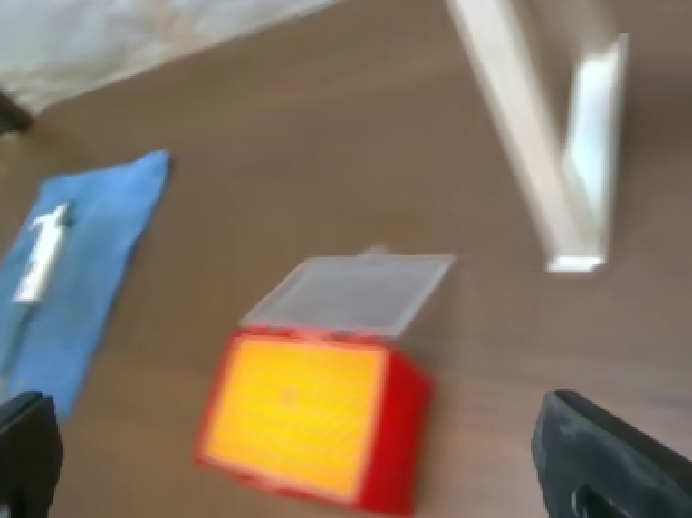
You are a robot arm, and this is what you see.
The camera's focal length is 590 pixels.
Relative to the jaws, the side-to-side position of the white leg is 132 millimetres to the right.
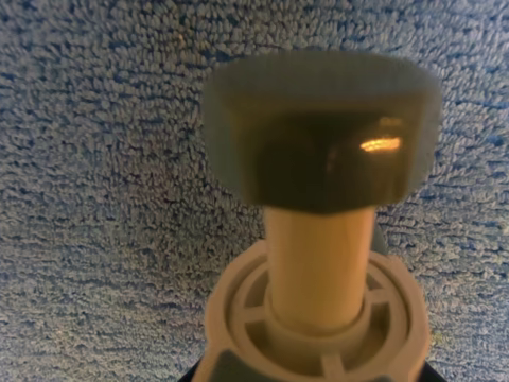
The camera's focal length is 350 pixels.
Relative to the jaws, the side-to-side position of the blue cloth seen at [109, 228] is 58 millimetres to the left.
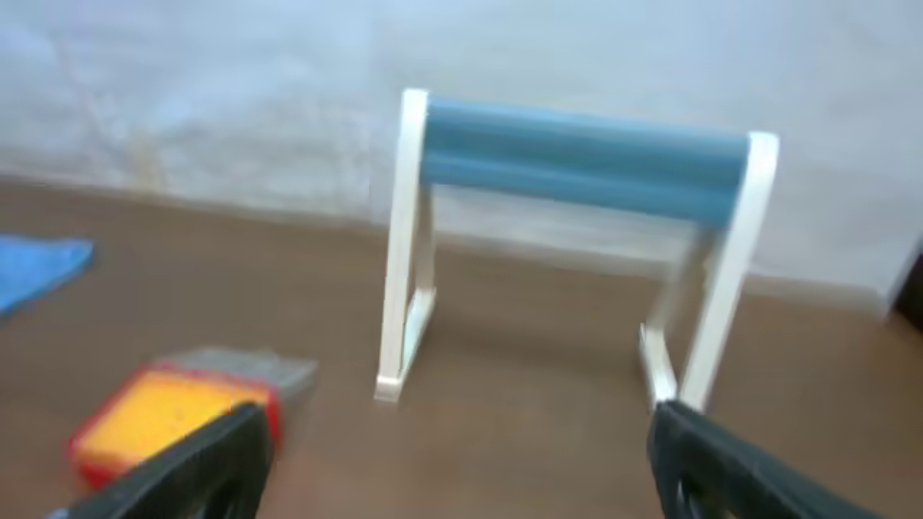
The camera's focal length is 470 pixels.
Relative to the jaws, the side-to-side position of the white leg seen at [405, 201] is 53 millimetres to the left.
